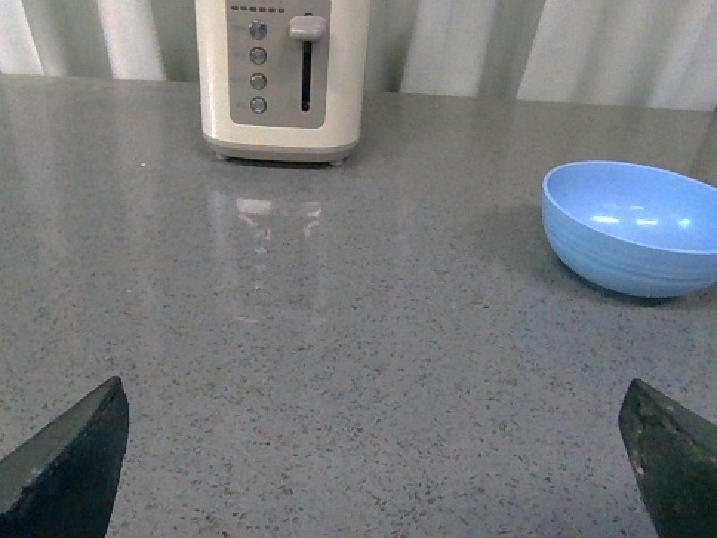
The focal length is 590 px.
Query: How far ahead along the tool axis is the blue bowl at (645, 230) from the TCP? Roughly is fine. Spell it out.
Result: thirty-one centimetres
Query: Need the left-right offset of the blue bowl at (645, 230) wrt the fingertips. Roughly is fine. Spell it out.
Result: right: twenty-three centimetres
